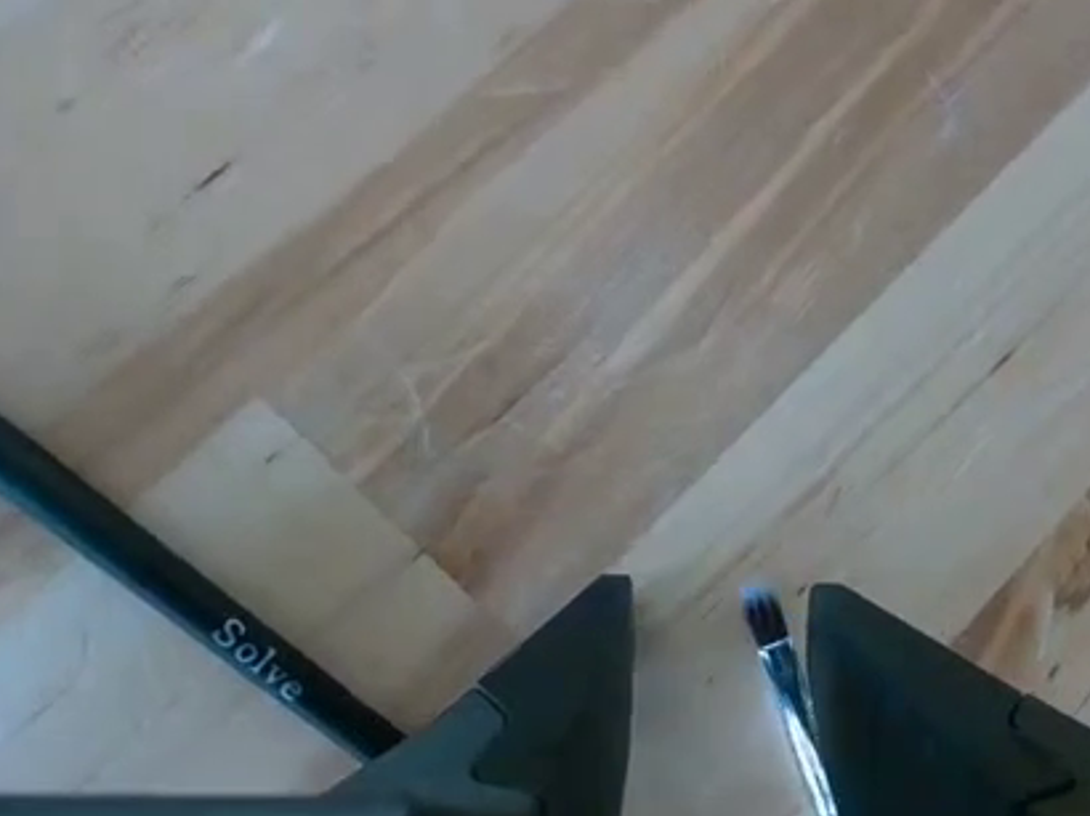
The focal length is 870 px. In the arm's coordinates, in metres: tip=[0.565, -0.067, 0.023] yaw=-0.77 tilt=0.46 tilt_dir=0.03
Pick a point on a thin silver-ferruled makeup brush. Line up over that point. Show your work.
Thin silver-ferruled makeup brush: pixel (788, 708)
Going straight down, the gripper lands at: (734, 629)
Error right in the image ~ 0.005 m
Error up in the image ~ -0.009 m
Image right, in the arm's axes = (cos(yaw), sin(yaw)) = (cos(-0.77), sin(-0.77)) = (0.718, -0.696)
Image up, in the arm's axes = (-sin(yaw), cos(yaw)) = (0.696, 0.718)
Move = error right * image right + error up * image up = 0.005 * (0.718, -0.696) + (-0.009) * (0.696, 0.718) = (-0.003, -0.010) m
Goal = tip + move = (0.565, -0.067) + (-0.003, -0.010) = (0.562, -0.077) m
Distance to move = sqrt((-0.003)**2 + (-0.010)**2) = 0.010 m
Lined up already (within 0.02 m)? 0.010 < 0.02, so yes
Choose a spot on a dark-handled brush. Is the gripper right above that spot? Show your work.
Dark-handled brush: pixel (65, 511)
Going straight down, the gripper lands at: (734, 629)
Error right in the image ~ -0.072 m
Error up in the image ~ 0.017 m
Image right, in the arm's axes = (cos(yaw), sin(yaw)) = (cos(-0.77), sin(-0.77)) = (0.718, -0.696)
Image up, in the arm's axes = (-sin(yaw), cos(yaw)) = (0.696, 0.718)
Move = error right * image right + error up * image up = -0.072 * (0.718, -0.696) + 0.017 * (0.696, 0.718) = (-0.040, 0.062) m
Goal = tip + move = (0.565, -0.067) + (-0.040, 0.062) = (0.525, -0.005) m
Distance to move = sqrt((-0.040)**2 + 0.062**2) = 0.074 m
Lined up (within 0.02 m)? 0.074 >= 0.02, so no
